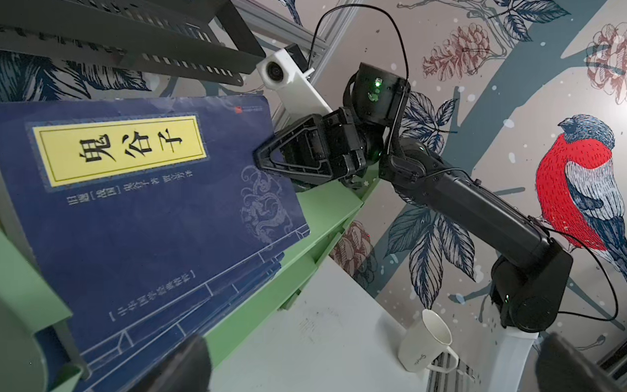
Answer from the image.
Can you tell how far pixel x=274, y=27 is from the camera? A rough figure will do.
Around 68 cm.

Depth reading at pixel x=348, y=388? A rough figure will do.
Around 66 cm.

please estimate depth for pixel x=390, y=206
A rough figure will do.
Around 90 cm.

